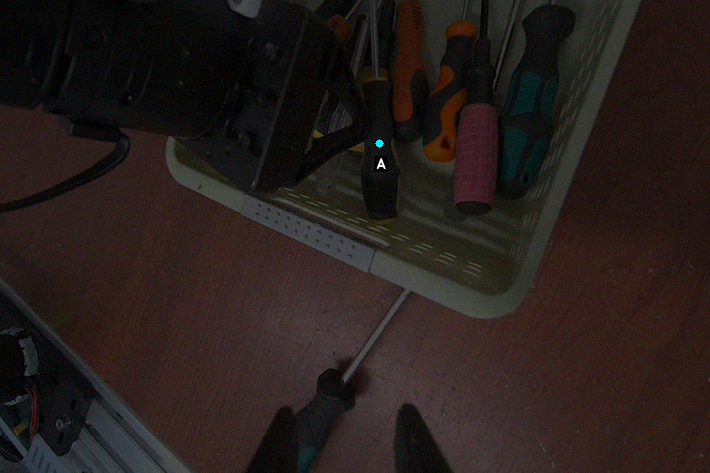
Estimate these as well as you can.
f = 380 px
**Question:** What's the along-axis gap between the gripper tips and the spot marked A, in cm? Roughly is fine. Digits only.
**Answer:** 17

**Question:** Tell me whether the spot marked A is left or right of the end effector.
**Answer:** right

